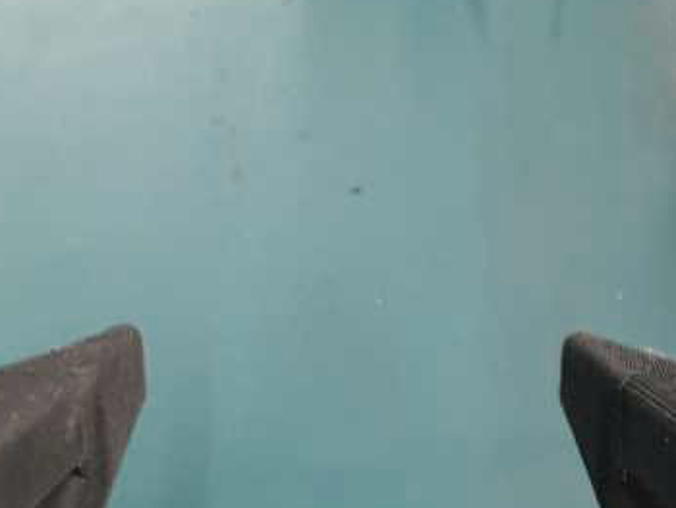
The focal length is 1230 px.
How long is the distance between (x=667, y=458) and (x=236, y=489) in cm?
12.5

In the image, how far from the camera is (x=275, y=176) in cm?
26.5

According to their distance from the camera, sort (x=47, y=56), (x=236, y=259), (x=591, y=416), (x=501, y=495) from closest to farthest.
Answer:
1. (x=591, y=416)
2. (x=501, y=495)
3. (x=236, y=259)
4. (x=47, y=56)

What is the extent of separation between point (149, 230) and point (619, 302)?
99mm

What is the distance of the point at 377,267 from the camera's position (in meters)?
0.26

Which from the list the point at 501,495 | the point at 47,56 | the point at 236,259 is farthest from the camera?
the point at 47,56

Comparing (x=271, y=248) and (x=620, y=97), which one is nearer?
(x=271, y=248)

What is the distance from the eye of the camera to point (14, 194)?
0.26 m

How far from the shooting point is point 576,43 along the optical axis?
0.937 feet

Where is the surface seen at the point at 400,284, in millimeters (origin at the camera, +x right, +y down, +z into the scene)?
(13, 6, 254)

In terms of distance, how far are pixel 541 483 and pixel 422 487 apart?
2.3cm

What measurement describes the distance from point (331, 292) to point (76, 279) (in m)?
0.05

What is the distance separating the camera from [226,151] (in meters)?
0.27

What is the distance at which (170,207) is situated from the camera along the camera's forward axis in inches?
10.27

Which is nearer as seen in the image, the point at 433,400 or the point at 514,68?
the point at 433,400

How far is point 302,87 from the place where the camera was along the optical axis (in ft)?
0.91

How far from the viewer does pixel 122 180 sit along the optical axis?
0.26m

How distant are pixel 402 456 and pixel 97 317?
6.8cm

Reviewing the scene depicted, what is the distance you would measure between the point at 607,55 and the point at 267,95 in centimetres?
7.8

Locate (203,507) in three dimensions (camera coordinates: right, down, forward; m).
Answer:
(-0.025, 0.048, 0.231)

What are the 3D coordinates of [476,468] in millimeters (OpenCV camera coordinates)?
(27, 41, 236)

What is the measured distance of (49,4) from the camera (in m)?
0.28
